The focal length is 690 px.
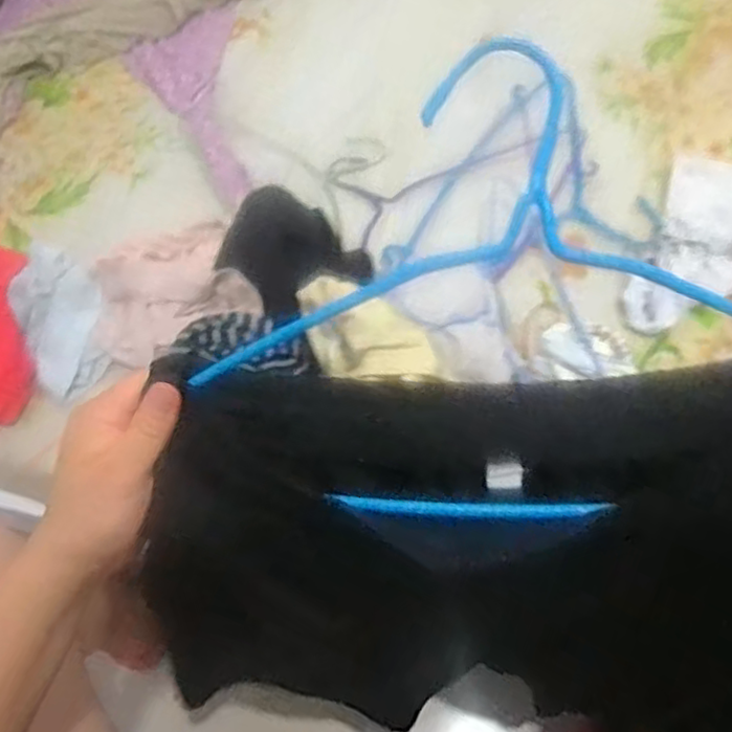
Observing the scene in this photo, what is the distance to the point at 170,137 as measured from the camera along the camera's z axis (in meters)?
0.89

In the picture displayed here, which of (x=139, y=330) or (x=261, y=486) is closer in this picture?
(x=261, y=486)

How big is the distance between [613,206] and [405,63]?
36.2cm

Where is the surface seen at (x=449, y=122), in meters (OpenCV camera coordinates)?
(0.107, -0.315, 0.881)

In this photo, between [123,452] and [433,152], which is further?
[433,152]

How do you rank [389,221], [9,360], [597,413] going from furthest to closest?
1. [389,221]
2. [9,360]
3. [597,413]

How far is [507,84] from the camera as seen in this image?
917 mm

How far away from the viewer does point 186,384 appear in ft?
1.17

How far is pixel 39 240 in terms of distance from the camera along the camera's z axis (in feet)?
2.52

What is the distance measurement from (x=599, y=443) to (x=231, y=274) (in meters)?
0.41

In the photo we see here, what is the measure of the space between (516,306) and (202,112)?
0.50 m

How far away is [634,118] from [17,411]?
2.654ft

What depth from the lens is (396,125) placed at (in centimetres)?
89.4

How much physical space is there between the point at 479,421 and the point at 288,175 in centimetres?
52.8

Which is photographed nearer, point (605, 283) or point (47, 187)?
point (605, 283)

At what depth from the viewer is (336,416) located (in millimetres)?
395

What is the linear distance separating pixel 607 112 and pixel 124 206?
62.2 cm

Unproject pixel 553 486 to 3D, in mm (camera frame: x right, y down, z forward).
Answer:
(106, 67, 403)

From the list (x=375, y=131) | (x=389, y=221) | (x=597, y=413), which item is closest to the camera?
(x=597, y=413)

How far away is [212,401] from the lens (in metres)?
0.37

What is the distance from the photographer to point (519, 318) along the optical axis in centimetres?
72.1

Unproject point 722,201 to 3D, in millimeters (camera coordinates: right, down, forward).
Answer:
(400, -187, 793)

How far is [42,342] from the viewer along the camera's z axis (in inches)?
27.53
